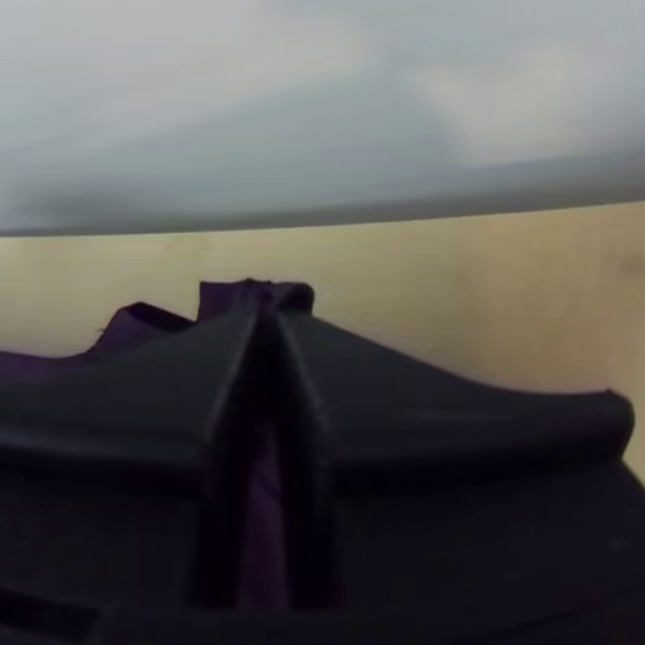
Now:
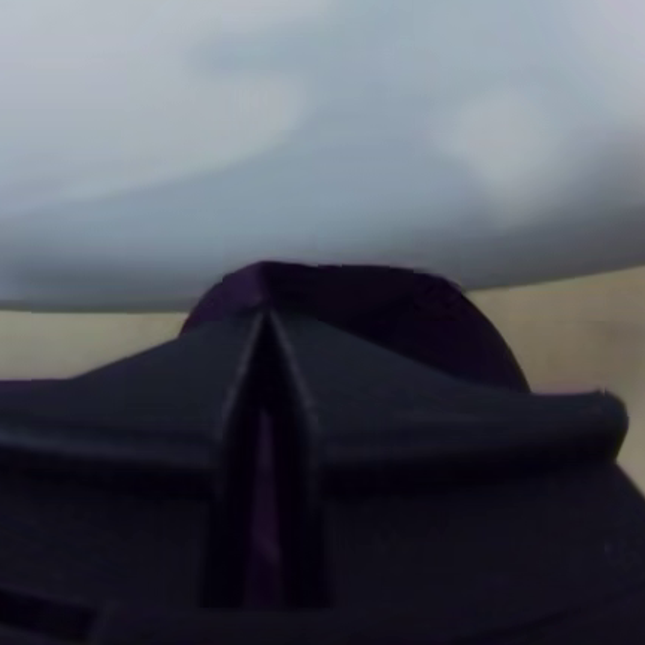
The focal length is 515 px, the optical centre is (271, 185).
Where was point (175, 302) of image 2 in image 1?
[210, 222]
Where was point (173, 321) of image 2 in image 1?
[204, 244]
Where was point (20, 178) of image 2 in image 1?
[57, 98]
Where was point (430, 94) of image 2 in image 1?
[448, 7]
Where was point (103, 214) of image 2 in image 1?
[137, 133]
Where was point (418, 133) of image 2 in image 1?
[439, 48]
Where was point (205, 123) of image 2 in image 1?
[231, 35]
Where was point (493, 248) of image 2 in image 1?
[522, 179]
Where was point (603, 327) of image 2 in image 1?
[628, 261]
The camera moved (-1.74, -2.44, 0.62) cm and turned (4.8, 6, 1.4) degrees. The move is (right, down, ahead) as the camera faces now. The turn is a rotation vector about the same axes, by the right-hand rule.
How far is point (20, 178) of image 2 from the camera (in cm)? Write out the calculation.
Same point in image 1: (57, 98)
Lens distortion: too large to triangulate
Depth by eye ≈ 31.1 cm
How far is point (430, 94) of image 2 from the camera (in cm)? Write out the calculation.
Same point in image 1: (448, 7)
Lens distortion: too large to triangulate
Depth by eye ≈ 23.5 cm
